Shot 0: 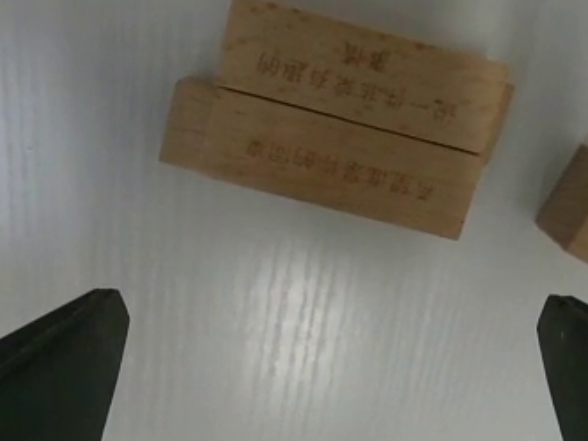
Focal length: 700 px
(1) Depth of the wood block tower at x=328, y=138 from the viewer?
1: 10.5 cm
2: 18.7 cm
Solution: 2
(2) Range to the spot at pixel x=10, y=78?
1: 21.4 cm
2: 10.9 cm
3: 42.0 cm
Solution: 1
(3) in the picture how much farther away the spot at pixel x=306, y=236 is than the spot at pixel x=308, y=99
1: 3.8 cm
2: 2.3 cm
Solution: 1
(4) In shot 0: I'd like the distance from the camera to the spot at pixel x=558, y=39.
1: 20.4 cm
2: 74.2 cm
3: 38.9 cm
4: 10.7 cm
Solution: 1
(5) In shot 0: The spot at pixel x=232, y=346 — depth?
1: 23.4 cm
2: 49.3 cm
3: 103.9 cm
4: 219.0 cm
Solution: 1
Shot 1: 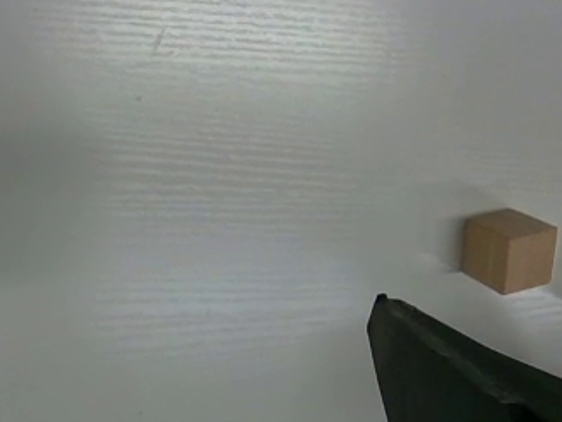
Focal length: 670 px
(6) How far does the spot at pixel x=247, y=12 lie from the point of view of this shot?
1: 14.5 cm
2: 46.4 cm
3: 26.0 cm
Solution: 3
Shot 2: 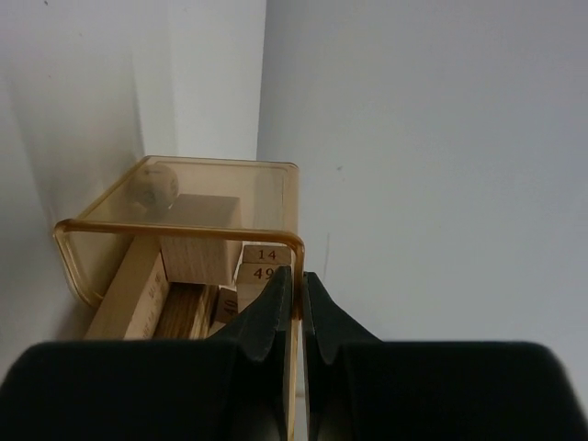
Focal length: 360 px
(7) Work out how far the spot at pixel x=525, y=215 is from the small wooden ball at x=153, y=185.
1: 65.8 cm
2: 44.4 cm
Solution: 1
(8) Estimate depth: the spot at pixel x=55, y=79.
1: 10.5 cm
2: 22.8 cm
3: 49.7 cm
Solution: 1
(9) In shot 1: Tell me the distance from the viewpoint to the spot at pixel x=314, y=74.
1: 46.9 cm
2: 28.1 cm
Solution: 2
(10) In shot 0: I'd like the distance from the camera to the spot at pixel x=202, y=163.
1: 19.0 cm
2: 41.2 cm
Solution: 1
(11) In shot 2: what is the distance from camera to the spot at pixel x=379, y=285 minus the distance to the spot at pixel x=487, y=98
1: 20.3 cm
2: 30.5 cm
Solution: 1
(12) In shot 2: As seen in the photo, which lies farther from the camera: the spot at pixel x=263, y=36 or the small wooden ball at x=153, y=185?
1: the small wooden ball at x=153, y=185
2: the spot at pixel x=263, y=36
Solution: 2
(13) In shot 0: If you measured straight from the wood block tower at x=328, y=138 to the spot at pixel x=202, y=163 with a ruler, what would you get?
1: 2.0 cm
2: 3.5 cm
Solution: 2
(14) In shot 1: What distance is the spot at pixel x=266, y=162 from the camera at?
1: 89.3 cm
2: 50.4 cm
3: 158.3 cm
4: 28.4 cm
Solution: 4
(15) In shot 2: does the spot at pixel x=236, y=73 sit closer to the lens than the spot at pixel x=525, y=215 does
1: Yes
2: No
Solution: 1
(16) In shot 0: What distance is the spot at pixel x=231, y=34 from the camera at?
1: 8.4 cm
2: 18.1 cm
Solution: 2
